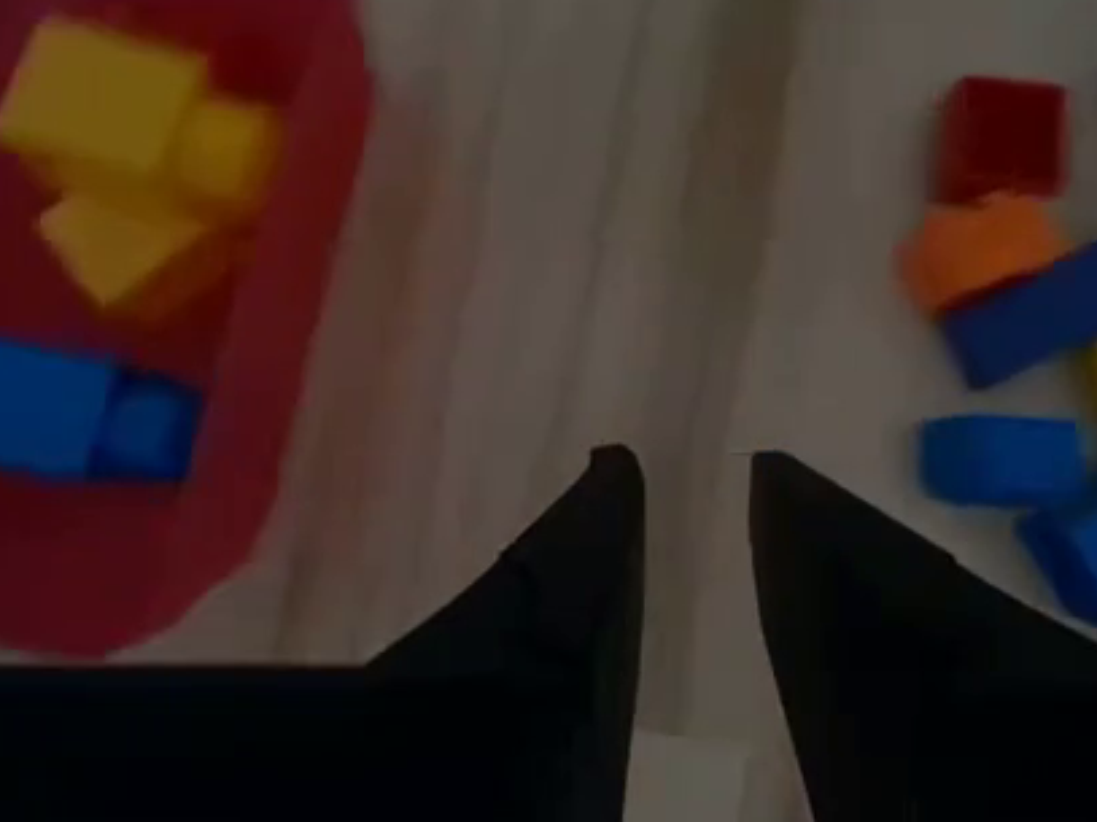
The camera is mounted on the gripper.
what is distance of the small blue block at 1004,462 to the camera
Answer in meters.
Roughly 0.230 meters
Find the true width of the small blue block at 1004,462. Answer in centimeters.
Roughly 2.4 centimeters
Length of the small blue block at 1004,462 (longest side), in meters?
Roughly 0.043 meters
